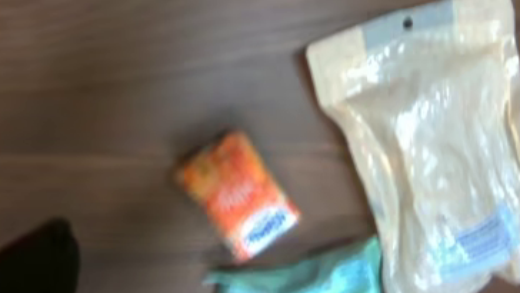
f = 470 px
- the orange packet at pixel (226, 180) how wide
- 4.5 centimetres
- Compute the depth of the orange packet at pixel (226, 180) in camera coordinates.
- 29.4 centimetres
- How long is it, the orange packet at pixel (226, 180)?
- 7.4 centimetres
